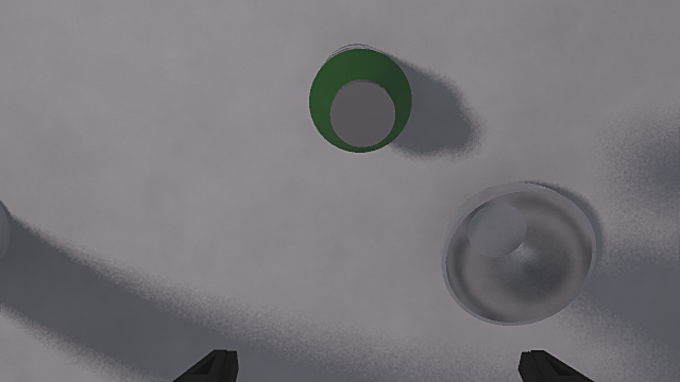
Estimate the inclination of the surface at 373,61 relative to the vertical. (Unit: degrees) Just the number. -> 29
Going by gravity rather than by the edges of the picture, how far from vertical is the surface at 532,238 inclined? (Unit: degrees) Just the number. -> 49
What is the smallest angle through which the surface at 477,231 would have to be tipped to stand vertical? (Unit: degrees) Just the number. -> 90
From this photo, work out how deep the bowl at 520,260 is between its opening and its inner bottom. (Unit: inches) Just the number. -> 2.0
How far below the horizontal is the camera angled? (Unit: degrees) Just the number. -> 72
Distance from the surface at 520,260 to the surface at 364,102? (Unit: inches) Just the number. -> 8.8
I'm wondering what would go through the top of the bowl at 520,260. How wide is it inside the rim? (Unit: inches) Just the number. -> 3.9
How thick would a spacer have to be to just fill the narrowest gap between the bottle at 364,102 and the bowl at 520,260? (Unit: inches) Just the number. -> 3.0
